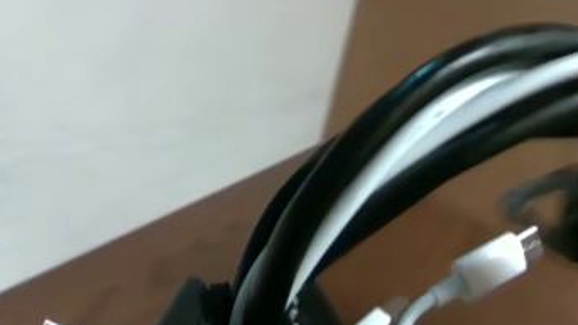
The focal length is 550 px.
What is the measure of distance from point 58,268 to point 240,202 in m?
0.312

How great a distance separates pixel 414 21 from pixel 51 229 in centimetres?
69.1

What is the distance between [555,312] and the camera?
824 mm

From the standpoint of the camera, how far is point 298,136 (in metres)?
1.049

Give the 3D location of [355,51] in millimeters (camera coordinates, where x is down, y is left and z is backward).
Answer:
(-213, -126, -1049)

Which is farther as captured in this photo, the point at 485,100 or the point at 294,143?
the point at 294,143

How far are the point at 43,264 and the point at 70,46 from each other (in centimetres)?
25.8

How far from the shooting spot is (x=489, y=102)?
0.291 feet

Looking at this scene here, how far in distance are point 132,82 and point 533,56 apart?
1.885 feet

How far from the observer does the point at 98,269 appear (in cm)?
65.6

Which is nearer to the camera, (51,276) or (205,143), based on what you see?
(51,276)

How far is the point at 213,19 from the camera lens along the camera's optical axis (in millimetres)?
693

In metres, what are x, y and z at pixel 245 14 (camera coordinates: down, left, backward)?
(-0.205, 0.060, -0.746)

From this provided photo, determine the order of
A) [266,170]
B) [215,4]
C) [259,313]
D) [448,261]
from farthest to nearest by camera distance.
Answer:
[266,170] > [448,261] > [215,4] > [259,313]

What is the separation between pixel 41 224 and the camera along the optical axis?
0.592 m

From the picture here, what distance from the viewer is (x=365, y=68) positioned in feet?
3.440

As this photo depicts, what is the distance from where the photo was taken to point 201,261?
71.9cm

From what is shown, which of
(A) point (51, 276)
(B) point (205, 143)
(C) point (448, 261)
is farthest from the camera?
(C) point (448, 261)

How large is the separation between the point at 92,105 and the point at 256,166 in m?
0.410

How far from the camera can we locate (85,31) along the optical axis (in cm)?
53.0

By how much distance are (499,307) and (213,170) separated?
0.449 meters

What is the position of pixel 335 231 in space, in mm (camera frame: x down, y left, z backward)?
(10, -7, -86)
